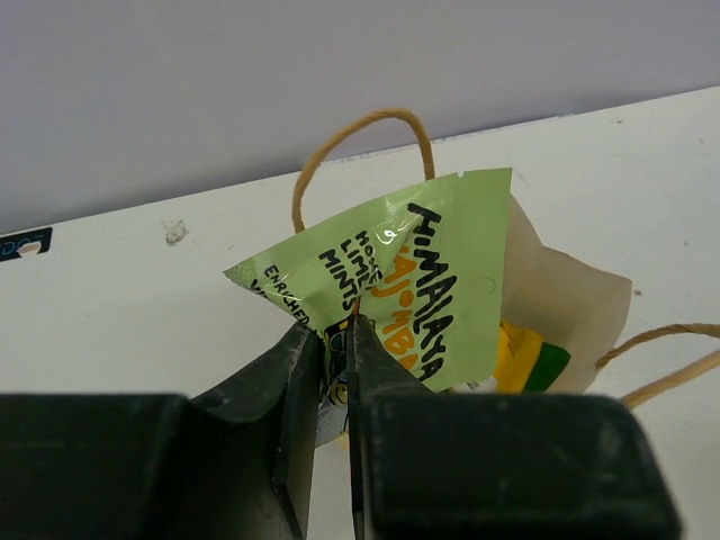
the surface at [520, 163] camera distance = 476mm
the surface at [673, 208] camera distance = 432mm
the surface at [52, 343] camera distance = 452mm
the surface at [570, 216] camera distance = 442mm
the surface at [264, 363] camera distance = 98mm
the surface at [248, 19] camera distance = 351mm
